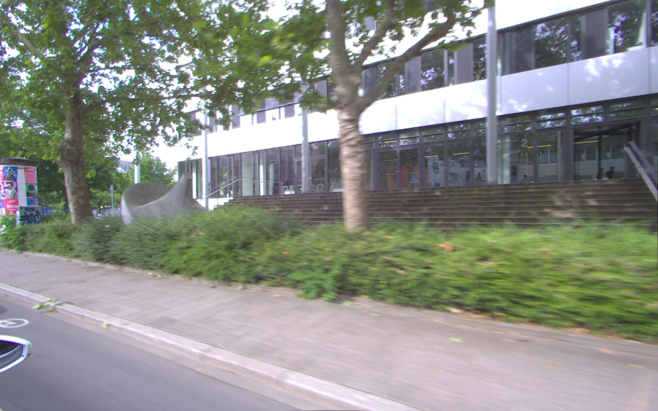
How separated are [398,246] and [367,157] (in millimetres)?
1497

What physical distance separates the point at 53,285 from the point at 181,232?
2.49 meters

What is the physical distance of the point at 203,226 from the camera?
7124 millimetres

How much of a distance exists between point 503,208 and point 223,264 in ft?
27.3

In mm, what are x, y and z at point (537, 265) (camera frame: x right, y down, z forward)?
(2432, 600, 3938)

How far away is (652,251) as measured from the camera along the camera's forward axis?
3918 mm

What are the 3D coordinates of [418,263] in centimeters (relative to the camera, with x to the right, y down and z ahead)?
(125, 70, 469)

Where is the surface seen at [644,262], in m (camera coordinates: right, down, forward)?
(3.69, 0.58, 3.95)

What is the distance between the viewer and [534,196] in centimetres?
1057

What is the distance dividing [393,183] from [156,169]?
131 ft

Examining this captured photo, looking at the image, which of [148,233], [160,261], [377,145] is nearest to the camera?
[160,261]

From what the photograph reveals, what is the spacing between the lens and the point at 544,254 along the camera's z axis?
4112 millimetres

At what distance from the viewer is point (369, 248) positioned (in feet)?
16.3

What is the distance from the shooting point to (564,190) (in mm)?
10439

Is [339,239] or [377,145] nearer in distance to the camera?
[339,239]

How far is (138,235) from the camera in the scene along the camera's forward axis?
25.2ft

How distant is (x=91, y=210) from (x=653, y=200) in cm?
1630

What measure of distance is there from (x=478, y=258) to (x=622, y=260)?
1455 mm

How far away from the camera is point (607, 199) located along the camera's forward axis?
936 centimetres

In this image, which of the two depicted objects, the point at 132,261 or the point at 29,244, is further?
the point at 29,244

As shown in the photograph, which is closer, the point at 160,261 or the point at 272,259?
the point at 272,259

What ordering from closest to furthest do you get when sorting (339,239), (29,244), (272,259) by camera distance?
(339,239), (272,259), (29,244)

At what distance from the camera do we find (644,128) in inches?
507
